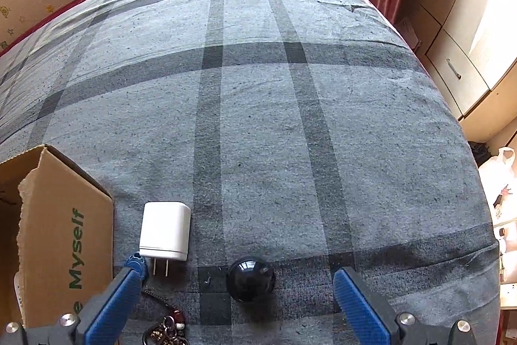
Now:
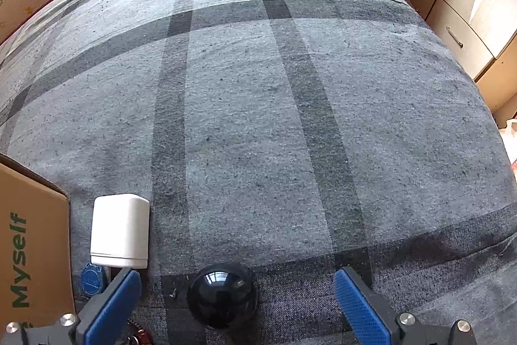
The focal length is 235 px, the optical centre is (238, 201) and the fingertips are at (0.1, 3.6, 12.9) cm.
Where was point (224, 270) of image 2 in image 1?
[253, 259]
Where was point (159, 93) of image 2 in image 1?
[198, 121]
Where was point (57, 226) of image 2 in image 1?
[105, 223]
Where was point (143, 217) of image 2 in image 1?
[187, 221]
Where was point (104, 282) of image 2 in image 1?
[146, 272]
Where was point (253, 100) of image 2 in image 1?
[274, 137]
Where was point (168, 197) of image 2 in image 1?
[206, 207]
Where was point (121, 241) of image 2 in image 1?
[171, 238]
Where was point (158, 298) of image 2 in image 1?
[194, 284]
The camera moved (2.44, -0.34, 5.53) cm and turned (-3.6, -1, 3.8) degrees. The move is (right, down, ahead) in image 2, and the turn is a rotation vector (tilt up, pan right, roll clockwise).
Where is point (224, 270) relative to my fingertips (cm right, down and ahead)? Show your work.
Match in image 1: (253, 259)
Lens distortion: small
Without the rotation = (253, 259) rotated by (3.6, 1, -3.8) degrees = (260, 242)
Parallax in x = 260 - 224 = 36 px
Pixels from centre = 260 - 238 = 22 px
Depth = (focal length * move right - pixels from centre * move ahead) / parallax = (235 * 2.44 - 22 * 5.53) / 36 = (573.4 - 121.66) / 36 = 451.74 / 36 = 12.5 cm
Right of the camera = (x - centre x) * depth / focal length = (224 - 238) * 12.5 / 235 = -0.7 cm
Down from the camera = (y - centre y) * depth / focal length = (270 - 201) * 12.5 / 235 = 3.7 cm
Offset = (right, down, depth) - fingertips = (-0.7, 3.7, 12.5) - (0.1, 3.6, 12.9) = (-0.8, 0.1, -0.4) cm
Would the fingertips close on that exact spot? yes
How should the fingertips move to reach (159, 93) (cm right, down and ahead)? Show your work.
Match in image 1: (198, 121)
Lens distortion: too large to triangulate
Depth ≈ 18.7 cm
Right of the camera ≈ -7.2 cm
Down from the camera ≈ -9.7 cm
Offset = (right, down, depth) - fingertips = (-7.2, -9.7, 18.7) - (0.1, 3.6, 12.9) = (-7.3, -13.3, 5.8) cm
Would the fingertips close on that exact spot? no
